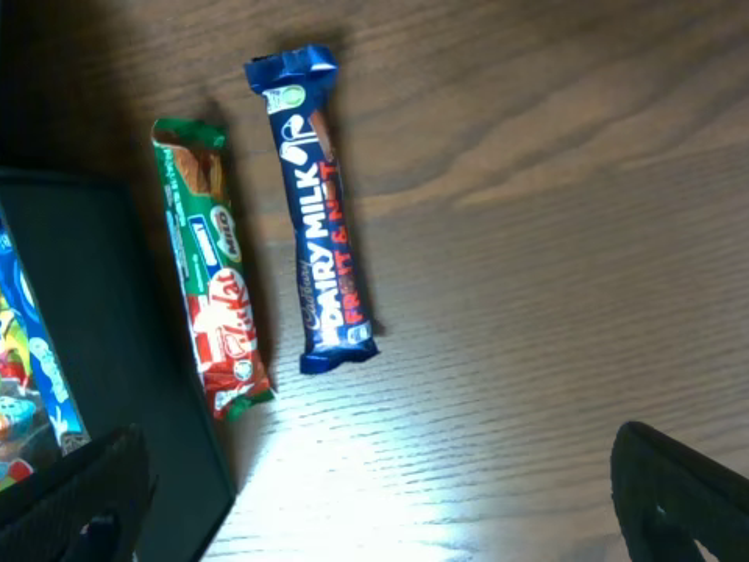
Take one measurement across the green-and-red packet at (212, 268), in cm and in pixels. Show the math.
Actual size ≈ 13.6 cm
Endpoints: (185, 121), (239, 412)
Apparent size = √((239 − 185)² + (412 − 121)²) = 296 px
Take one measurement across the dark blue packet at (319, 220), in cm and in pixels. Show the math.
Actual size ≈ 13.9 cm
Endpoints: (288, 52), (345, 359)
Apparent size = √((345 − 288)² + (359 − 52)²) = 312 px
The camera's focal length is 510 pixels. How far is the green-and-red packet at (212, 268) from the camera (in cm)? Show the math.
Depth = focal length × actual size / apparent size = 510 × 13.6 / 296 = 23.4 cm
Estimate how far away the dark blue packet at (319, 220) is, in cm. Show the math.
Depth = focal length × actual size / apparent size = 510 × 13.9 / 312 = 22.7 cm
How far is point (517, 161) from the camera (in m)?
0.236
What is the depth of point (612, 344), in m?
0.245
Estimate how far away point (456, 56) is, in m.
0.232
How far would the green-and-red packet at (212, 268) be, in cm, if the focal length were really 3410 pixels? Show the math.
Depth = focal length × actual size / apparent size = 3410 × 13.6 / 296 = 156.7 cm
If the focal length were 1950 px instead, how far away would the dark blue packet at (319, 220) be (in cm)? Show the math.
Depth = focal length × actual size / apparent size = 1950 × 13.9 / 312 = 86.9 cm
